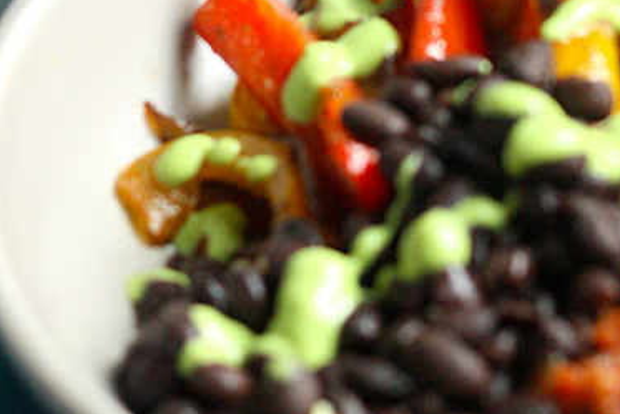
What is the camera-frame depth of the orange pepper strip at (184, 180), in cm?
61.0
